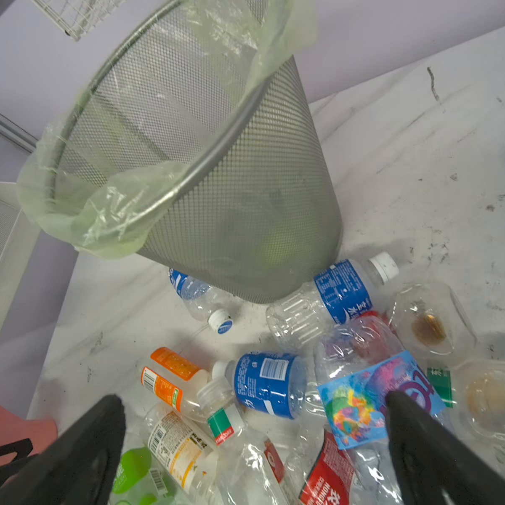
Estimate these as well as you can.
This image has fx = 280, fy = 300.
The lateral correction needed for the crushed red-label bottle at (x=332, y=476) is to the right.
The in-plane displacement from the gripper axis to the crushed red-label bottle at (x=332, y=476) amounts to 78 millimeters right and 212 millimeters down.
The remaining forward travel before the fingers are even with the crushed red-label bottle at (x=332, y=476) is 83 millimeters.
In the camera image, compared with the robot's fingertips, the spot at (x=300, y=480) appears lower.
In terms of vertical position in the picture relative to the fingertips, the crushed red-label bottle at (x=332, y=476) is further down.
